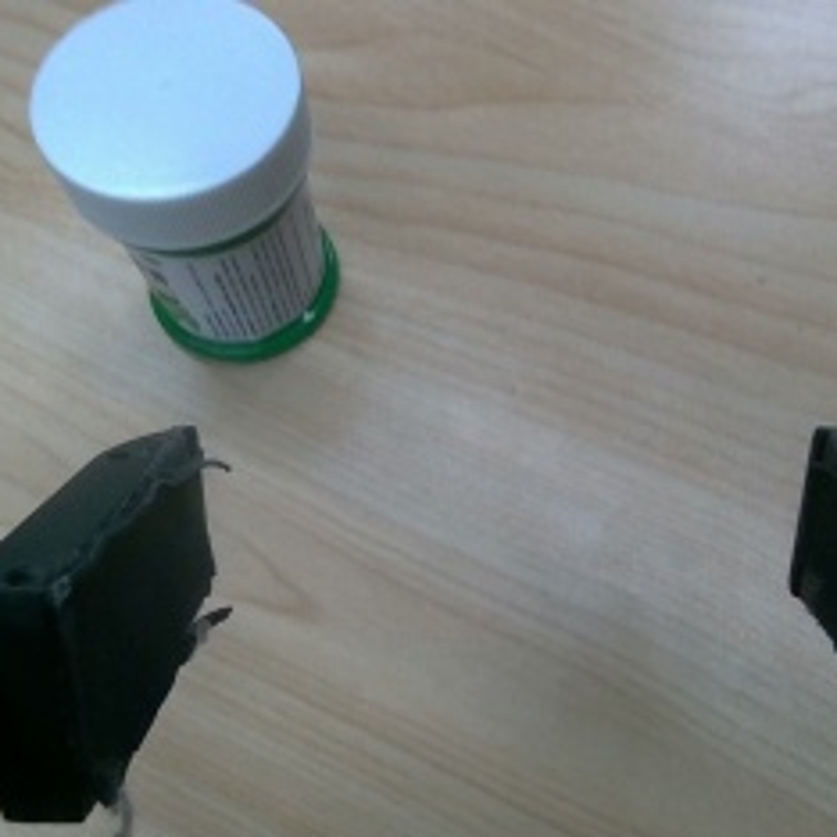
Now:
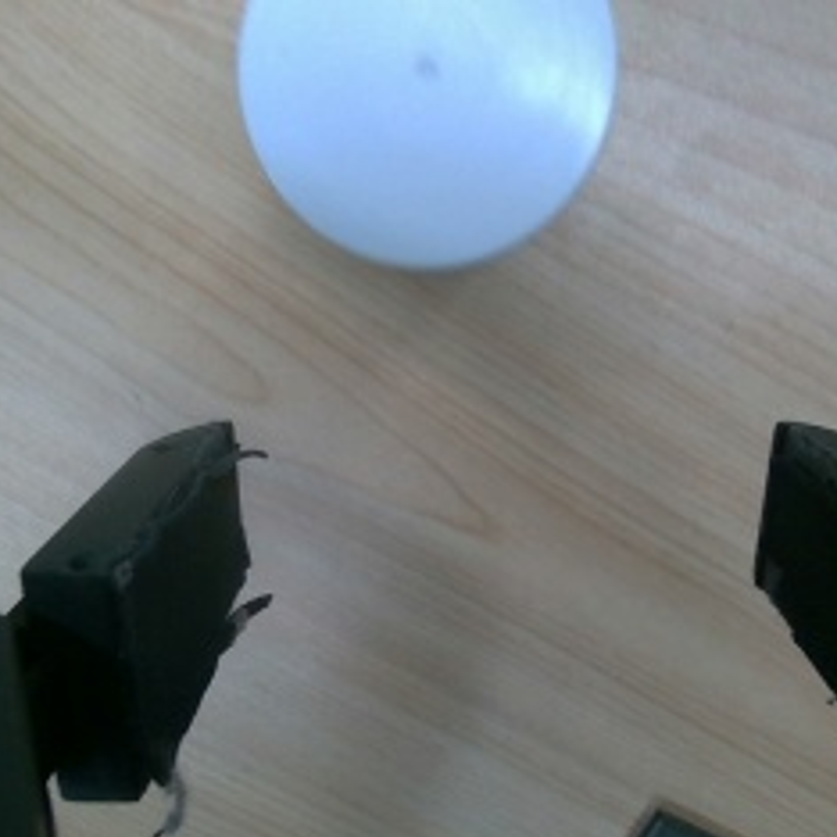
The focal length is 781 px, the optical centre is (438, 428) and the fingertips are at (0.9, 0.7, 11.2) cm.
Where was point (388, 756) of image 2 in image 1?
out of view
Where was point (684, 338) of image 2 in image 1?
[474, 405]
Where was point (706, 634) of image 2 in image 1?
[562, 711]
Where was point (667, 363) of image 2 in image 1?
[460, 427]
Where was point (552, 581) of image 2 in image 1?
[379, 661]
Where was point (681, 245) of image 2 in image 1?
[456, 332]
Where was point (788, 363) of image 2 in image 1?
[571, 417]
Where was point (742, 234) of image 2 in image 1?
[505, 319]
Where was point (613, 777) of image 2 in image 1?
out of view
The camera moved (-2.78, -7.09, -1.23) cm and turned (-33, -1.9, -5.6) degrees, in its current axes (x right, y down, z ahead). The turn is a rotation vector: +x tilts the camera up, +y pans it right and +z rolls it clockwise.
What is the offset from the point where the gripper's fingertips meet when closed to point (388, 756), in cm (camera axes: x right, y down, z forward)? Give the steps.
In image 1: out of view, so can't triangulate
Depth ≈ 15.9 cm
Right of the camera = (x - centre x) × depth / focal length = (388 - 438) × 15.9 / 781 = -1.0 cm
Down from the camera = (y - centre y) × depth / focal length = (756 - 428) × 15.9 / 781 = 6.7 cm
Offset = (right, down, depth) - fingertips = (-1.0, 6.7, 15.9) - (0.9, 0.7, 11.2) = (-1.9, 6.0, 4.7) cm
Is that point where the fingertips would close? no
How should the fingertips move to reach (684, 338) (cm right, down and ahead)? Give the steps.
In image 1: (474, 405)
Lens distortion: small
Without the rotation = (474, 405) rotated by (33, 1.9, 5.6) degrees = (540, -106)
Parallax in y = -106 - 338 = -444 px
Pixels from centre = -106 - 428 = -534 px
Depth = (focal length × move down - pixels from centre × move ahead) / parallax = (781 × (-7.09) - (-534) × (-1.23)) / (-444) = (-5537.29 - 656.82) / (-444) = -6194.11 / (-444) = 14.0 cm
Right of the camera = (x - centre x) × depth / focal length = (684 - 438) × 14.0 / 781 = 4.4 cm
Down from the camera = (y - centre y) × depth / focal length = (338 - 428) × 14.0 / 781 = -1.6 cm
Offset = (right, down, depth) - fingertips = (4.4, -1.6, 14.0) - (0.9, 0.7, 11.2) = (3.5, -2.3, 2.8) cm
Is that point where the fingertips would close? no
